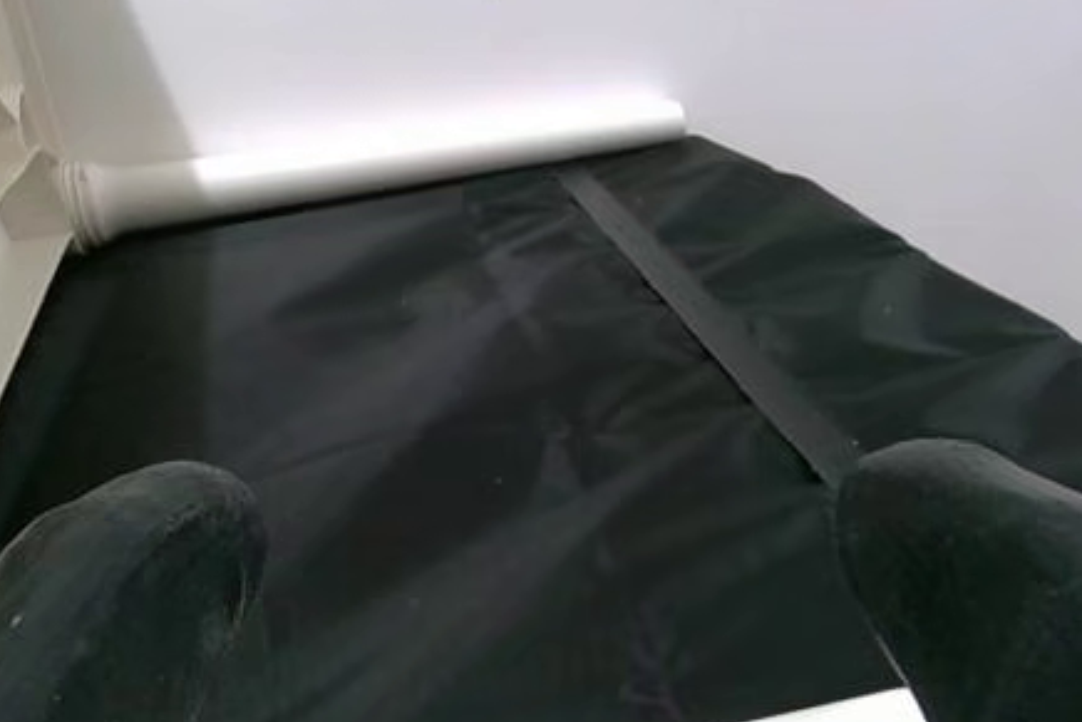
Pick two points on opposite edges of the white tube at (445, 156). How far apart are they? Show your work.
Real size ≈ 37.4 cm
Edges: (71, 205), (684, 126)
Size in the image = √((684 - 71)² + (205 - 126)²) = 618 px
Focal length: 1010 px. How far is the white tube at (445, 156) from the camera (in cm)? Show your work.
Depth = focal length · real size / size in the image = 1010 · 37.4 / 618 = 61.1 cm
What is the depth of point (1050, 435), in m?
0.332
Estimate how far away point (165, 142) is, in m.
0.589
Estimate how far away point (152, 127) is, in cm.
58.3
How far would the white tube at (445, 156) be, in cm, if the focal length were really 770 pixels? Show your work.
Depth = focal length · real size / size in the image = 770 · 37.4 / 618 = 46.6 cm
